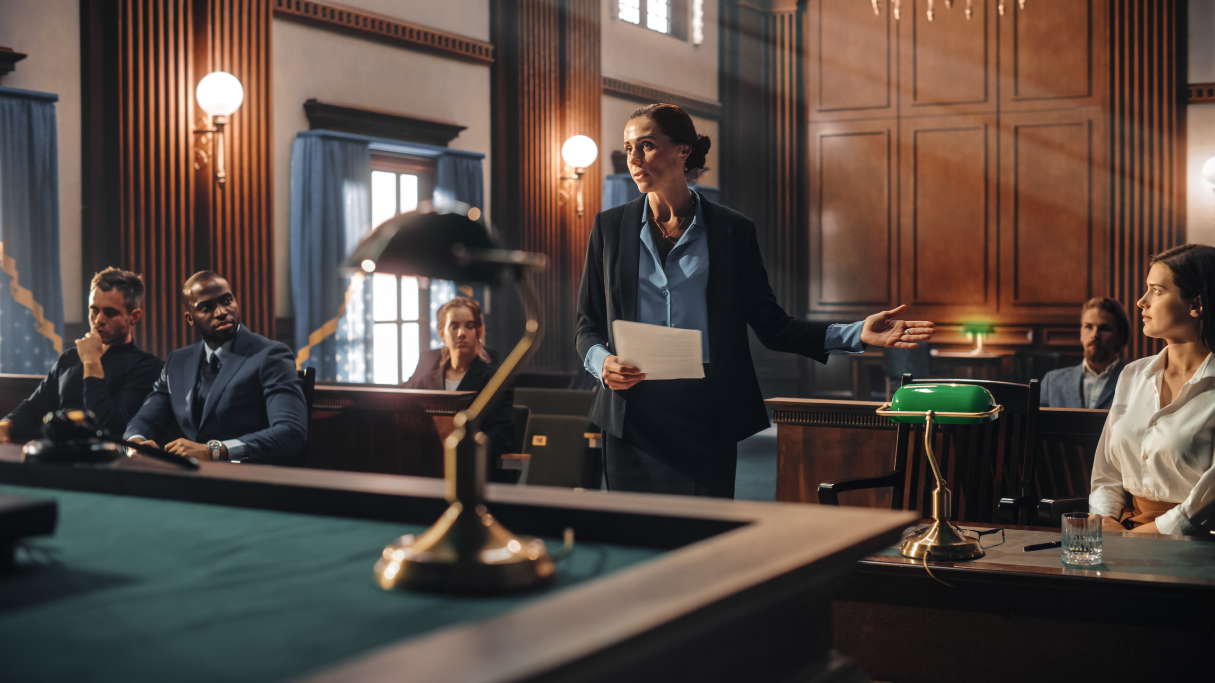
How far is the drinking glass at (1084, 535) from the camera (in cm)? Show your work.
Opposite edges: (1081, 512), (1081, 565)
Actual size ≈ 10.8 cm
Size in the image = 565 - 512 = 53 px
Focal length ≈ 1040 px
Distance = focal length * actual size / size in the image = 1040 * 10.8 / 53 = 211.9 cm
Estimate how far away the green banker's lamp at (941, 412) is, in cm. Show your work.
Opposite edges: (940, 382), (940, 559)
Actual size ≈ 38.7 cm
Size in the image = 559 - 382 = 177 px
Distance = focal length * actual size / size in the image = 1040 * 38.7 / 177 = 227.4 cm
